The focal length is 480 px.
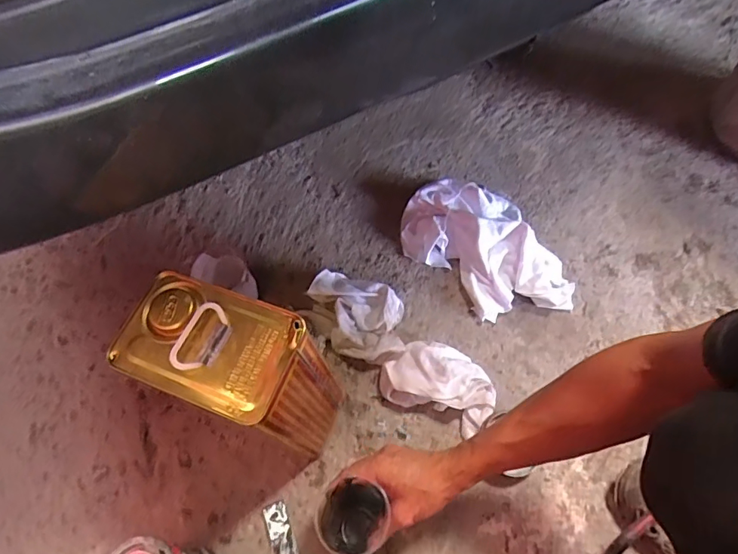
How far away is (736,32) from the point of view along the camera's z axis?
3.020 feet

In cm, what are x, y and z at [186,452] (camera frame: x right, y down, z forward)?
(-24.4, 23.5, 63.8)

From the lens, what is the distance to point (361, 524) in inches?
21.98

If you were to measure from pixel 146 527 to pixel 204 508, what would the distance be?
72mm

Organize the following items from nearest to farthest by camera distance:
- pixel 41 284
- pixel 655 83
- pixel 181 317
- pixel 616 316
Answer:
pixel 181 317
pixel 616 316
pixel 41 284
pixel 655 83

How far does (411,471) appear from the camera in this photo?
1.621ft

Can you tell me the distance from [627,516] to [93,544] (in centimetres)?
63.2

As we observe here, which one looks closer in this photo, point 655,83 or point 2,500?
point 2,500

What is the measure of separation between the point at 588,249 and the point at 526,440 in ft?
1.319

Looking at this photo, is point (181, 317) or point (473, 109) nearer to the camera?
point (181, 317)

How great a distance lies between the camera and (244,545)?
22.61 inches

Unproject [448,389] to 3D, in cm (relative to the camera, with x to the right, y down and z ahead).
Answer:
(10.3, 14.5, 61.9)

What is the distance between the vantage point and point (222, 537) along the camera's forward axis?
582 mm

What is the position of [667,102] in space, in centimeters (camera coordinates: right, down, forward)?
(55.0, -32.2, 87.9)

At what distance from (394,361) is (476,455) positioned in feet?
0.657

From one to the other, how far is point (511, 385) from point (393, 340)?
0.170m

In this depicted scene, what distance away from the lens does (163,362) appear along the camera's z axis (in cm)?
42.9

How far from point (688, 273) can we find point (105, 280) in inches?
35.62

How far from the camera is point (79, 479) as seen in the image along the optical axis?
62.0 cm

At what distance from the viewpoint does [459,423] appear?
62.0 cm

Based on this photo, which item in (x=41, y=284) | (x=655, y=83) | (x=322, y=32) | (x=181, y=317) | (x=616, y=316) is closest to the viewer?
(x=322, y=32)

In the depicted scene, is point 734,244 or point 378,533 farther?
point 734,244

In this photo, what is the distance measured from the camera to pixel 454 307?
70.2 centimetres
